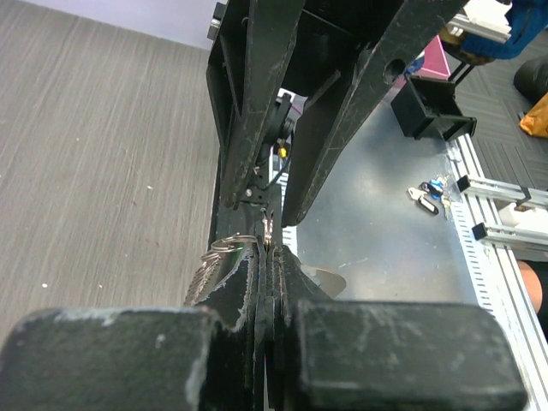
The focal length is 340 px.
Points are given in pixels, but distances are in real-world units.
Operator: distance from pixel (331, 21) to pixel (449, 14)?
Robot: Roughly 4.7cm.
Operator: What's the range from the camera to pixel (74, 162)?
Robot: Close to 49.1cm.
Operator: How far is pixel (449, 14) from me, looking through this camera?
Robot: 12.1cm from the camera.
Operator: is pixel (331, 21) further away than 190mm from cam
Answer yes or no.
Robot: no
